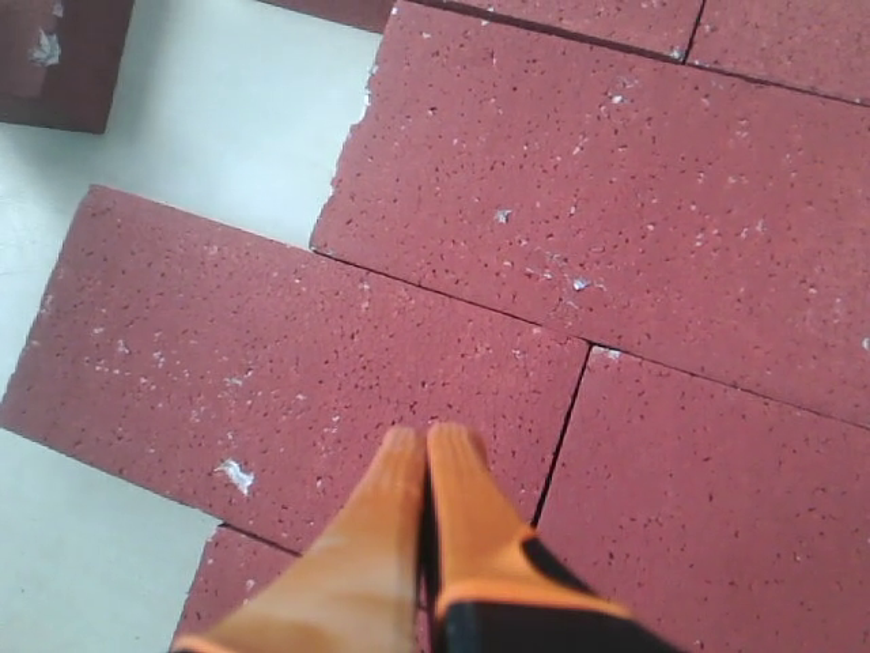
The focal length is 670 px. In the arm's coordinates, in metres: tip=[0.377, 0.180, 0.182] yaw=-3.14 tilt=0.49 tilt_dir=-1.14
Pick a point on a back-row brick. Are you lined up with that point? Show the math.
Back-row brick: pixel (301, 354)
Where the gripper would land: (505, 410)
Gap right in the picture ≈ -0.087 m
Gap up in the picture ≈ 0.021 m
Picture right, in the arm's axes = (cos(yaw), sin(yaw)) = (cos(-3.14), sin(-3.14)) = (-1.000, -0.002)
Picture up, in the arm's axes = (-sin(yaw), cos(yaw)) = (0.002, -1.000)
Move = gap right * picture right + gap up * picture up = -0.087 * (-1.000, -0.002) + 0.021 * (0.002, -1.000) = (0.087, -0.021) m
Target = tip + move = (0.377, 0.180) + (0.087, -0.021) = (0.464, 0.159) m
Distance to move = sqrt(0.087^2 + (-0.021)^2) = 0.089 m
Lined up (within 0.02 m)? 0.089 >= 0.02, so no
